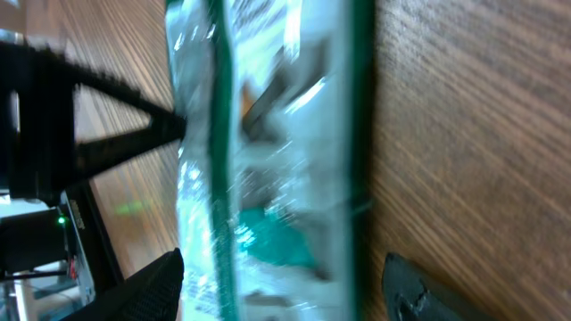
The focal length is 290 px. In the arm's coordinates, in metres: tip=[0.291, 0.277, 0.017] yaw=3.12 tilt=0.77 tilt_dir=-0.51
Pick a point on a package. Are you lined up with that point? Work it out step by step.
Package: pixel (268, 59)
Where the gripper would land if lowered straight down: (310, 251)
Error right in the picture ≈ -0.021 m
Error up in the picture ≈ 0.072 m
Picture right, in the arm's axes = (cos(yaw), sin(yaw)) = (cos(3.12), sin(3.12)) = (-1.000, 0.022)
Picture up, in the arm's axes = (-sin(yaw), cos(yaw)) = (-0.022, -1.000)
Move = error right × picture right + error up × picture up = -0.021 × (-1.000, 0.022) + 0.072 × (-0.022, -1.000) = (0.019, -0.072) m
New position = tip + move = (0.291, 0.277) + (0.019, -0.072) = (0.310, 0.205) m
Distance to move = √(0.019² + (-0.072)²) = 0.074 m
Lined up (within 0.02 m)? 0.074 ≥ 0.02, so no
